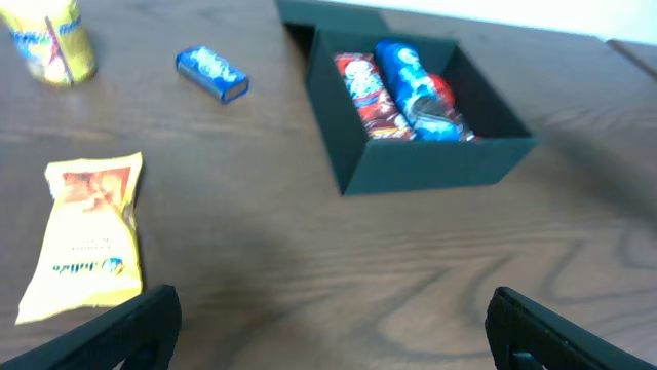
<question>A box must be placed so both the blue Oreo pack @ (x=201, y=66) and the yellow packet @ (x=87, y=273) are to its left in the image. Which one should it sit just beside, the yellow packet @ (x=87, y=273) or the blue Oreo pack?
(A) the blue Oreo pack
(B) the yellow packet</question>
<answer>A</answer>
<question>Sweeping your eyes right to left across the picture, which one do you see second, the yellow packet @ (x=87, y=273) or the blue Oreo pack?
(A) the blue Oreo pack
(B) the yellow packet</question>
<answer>B</answer>
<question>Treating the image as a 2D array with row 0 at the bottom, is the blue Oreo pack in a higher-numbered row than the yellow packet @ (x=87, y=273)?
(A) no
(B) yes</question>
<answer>B</answer>
